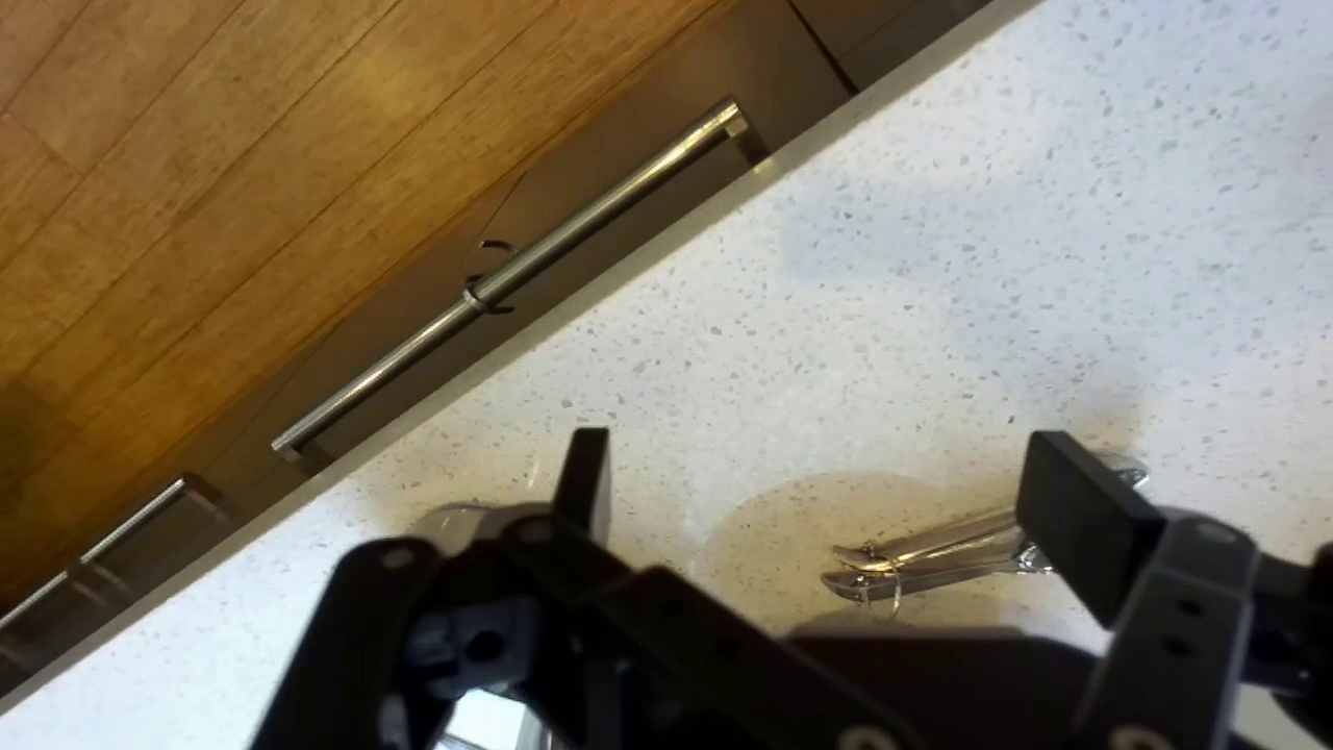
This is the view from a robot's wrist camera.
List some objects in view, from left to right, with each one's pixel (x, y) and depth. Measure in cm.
brown drawer: [72, 609], 74.2 cm
metal drawer handle: [187, 485], 69.2 cm
brown drawer: [189, 525], 68.5 cm
metal drawer handle: [726, 121], 34.2 cm
silver metal tongs: [990, 542], 35.8 cm

